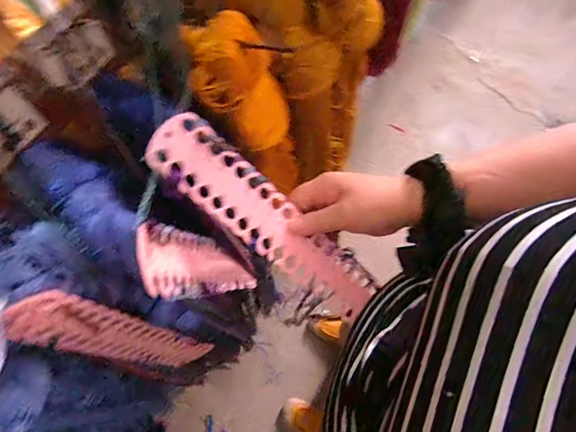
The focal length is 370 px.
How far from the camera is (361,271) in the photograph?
0.414 meters

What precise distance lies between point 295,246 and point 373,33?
0.911ft

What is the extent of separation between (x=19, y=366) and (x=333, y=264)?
0.319 meters

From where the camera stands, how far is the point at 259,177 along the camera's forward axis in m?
0.351

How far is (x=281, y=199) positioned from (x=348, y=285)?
12.0 centimetres

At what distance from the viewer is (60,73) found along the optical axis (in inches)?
13.27

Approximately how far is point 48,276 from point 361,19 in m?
0.411

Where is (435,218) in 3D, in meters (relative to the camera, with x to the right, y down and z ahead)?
(0.145, 0.003, 0.374)

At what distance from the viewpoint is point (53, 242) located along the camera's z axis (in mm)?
302

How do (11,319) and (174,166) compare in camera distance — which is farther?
(174,166)

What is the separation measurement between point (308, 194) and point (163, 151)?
5.65 inches

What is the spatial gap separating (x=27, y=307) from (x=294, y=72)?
1.248ft

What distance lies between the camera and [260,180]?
35.1cm

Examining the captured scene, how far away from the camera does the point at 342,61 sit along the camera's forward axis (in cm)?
46.2

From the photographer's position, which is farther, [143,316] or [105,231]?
[143,316]

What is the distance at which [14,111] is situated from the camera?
0.315 metres

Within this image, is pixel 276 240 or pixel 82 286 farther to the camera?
pixel 276 240

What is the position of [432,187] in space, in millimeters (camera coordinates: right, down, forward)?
(138, -27, 365)

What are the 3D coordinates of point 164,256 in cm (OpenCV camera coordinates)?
(-10.2, 3.4, 29.7)

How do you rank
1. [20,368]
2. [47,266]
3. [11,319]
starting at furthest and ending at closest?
[20,368], [47,266], [11,319]

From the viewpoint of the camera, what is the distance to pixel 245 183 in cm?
34.6

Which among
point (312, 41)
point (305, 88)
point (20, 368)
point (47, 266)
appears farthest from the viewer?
point (305, 88)

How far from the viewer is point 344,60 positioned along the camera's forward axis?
1.518 feet
